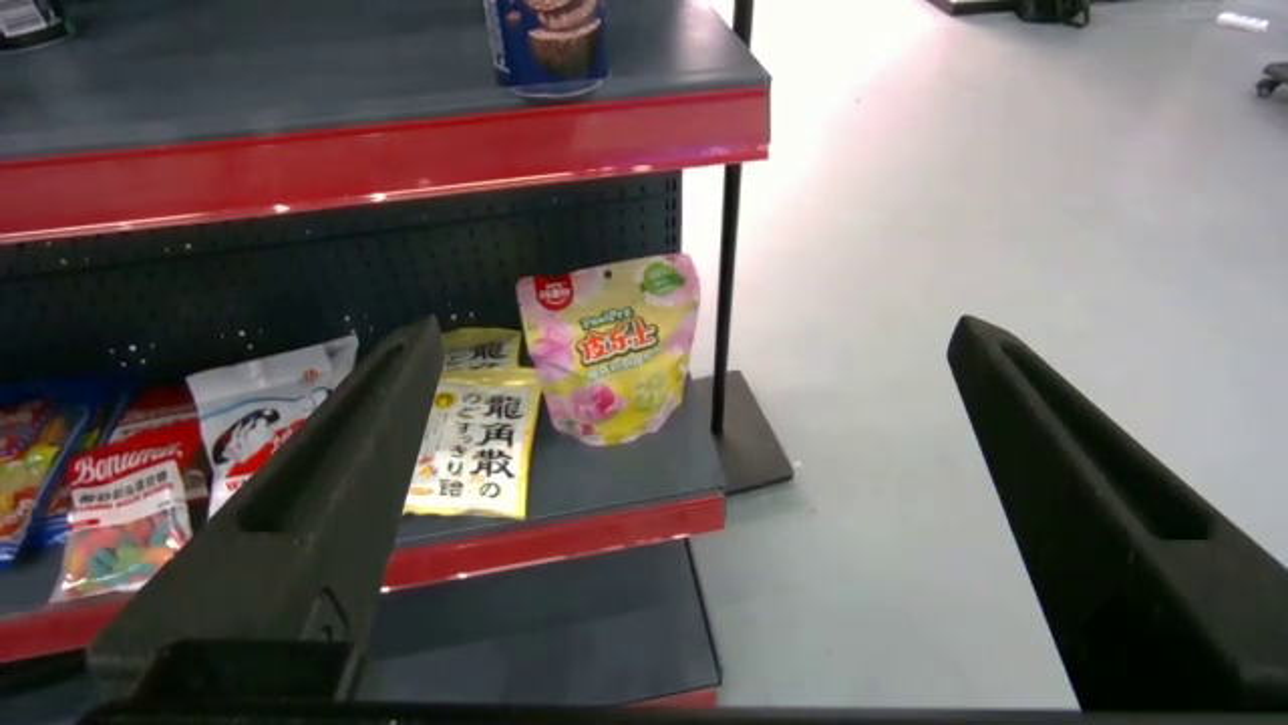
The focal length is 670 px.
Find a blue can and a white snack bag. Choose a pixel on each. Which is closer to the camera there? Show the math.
Blue can: at (538, 37), depth ≈ 34.2 cm
White snack bag: at (256, 395), depth ≈ 71.8 cm
Comparison: 34.2 < 71.8
Closer: blue can
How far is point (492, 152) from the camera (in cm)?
36.4
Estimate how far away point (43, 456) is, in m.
0.696
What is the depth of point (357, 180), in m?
0.358
